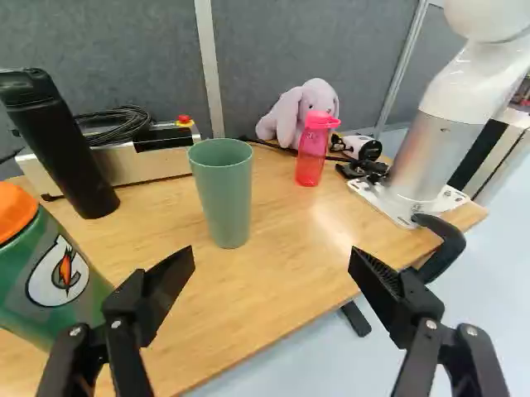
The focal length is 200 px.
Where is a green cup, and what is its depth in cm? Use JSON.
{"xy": [223, 194], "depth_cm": 26.2}
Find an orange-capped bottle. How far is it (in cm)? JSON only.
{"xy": [62, 281], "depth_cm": 15.0}
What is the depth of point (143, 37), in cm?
47.5
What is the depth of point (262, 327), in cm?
25.3
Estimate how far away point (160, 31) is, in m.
0.48
